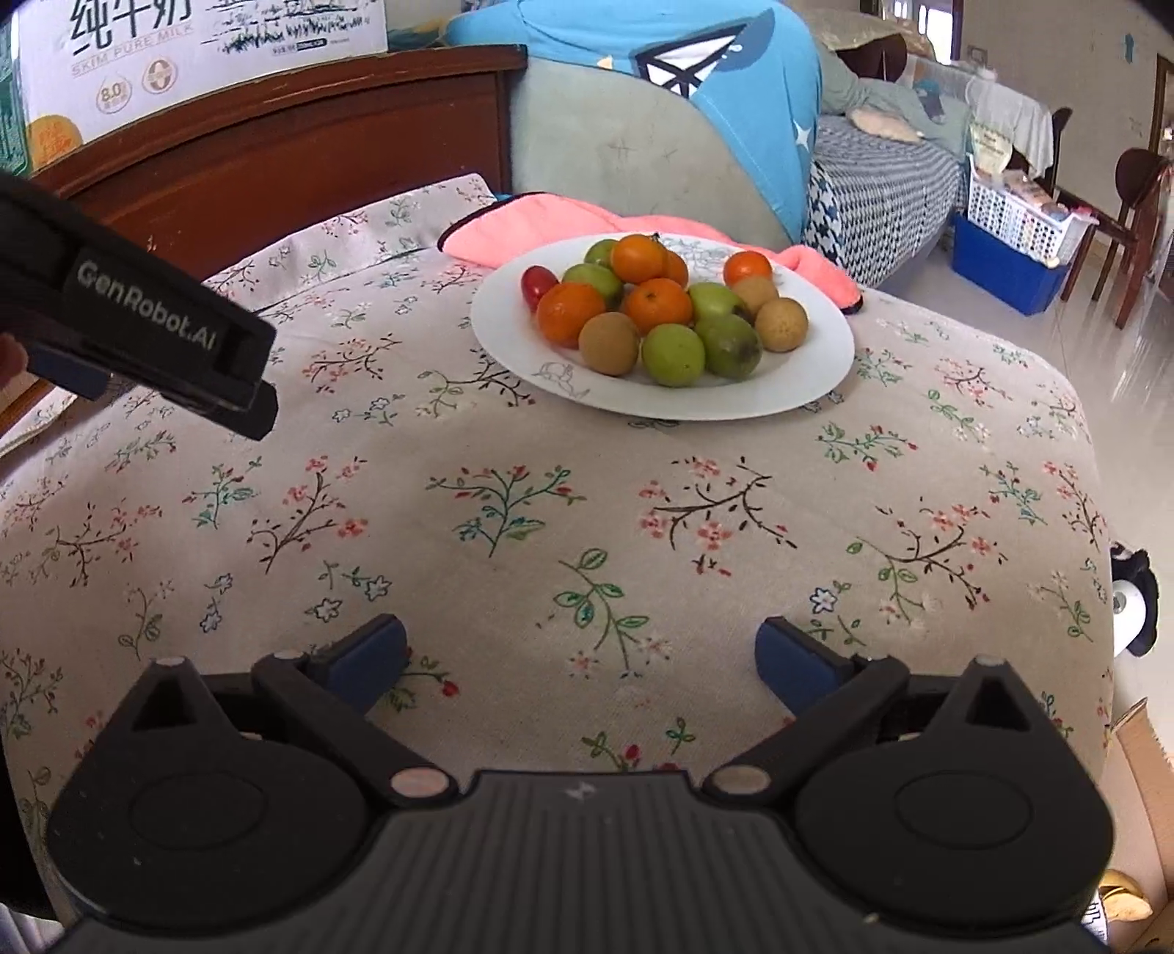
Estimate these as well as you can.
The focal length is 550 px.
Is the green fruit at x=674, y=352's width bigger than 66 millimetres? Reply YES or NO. NO.
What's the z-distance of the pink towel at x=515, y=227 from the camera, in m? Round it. 0.36 metres.
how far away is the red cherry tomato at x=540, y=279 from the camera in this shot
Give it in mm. 279 millimetres.
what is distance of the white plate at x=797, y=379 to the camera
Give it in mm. 236 millimetres.
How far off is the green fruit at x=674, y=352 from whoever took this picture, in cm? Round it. 22 centimetres.
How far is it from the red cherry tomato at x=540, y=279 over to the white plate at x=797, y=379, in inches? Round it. 6 inches.
